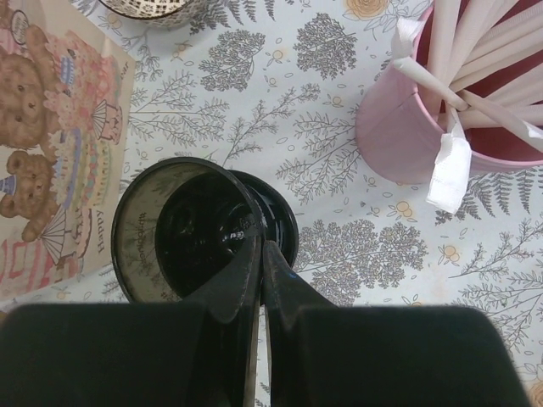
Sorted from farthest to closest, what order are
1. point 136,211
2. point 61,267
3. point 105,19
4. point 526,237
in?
point 105,19
point 526,237
point 61,267
point 136,211

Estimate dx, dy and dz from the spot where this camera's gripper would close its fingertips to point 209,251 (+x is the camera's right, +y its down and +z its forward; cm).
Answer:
(-3.6, 1.2, 7.3)

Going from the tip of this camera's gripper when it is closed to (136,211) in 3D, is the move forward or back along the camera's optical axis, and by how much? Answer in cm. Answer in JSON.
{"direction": "forward", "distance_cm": 3.4}

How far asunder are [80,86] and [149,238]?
14.6 cm

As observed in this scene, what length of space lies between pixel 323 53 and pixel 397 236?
0.612 feet

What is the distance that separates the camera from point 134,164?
0.336 metres

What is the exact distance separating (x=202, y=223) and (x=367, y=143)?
6.04 inches

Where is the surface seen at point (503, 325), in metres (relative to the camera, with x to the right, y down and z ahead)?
(0.222, 0.110, 0.306)

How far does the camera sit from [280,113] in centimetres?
32.1

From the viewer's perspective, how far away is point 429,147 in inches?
7.08

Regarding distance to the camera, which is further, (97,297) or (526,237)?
(97,297)

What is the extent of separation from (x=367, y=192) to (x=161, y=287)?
0.209 metres

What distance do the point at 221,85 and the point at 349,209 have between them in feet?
0.567

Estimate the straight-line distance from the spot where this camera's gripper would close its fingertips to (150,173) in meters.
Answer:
0.070

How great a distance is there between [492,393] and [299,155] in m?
0.299

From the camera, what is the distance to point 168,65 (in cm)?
33.0

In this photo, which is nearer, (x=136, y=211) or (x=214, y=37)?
(x=136, y=211)

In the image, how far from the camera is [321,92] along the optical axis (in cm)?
31.6

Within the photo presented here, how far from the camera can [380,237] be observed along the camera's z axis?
314mm

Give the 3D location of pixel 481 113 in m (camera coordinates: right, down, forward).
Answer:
(0.115, -0.049, 0.174)

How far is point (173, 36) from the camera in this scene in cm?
32.9

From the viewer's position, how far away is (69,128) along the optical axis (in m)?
0.249

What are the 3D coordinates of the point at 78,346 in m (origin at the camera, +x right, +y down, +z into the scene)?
(-0.017, 0.013, 0.031)

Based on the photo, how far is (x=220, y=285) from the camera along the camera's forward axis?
0.091 metres

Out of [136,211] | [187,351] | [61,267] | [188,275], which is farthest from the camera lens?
[61,267]

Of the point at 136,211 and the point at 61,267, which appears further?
the point at 61,267

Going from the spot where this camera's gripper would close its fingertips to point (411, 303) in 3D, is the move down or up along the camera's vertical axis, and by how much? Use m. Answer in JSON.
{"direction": "down", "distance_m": 0.074}
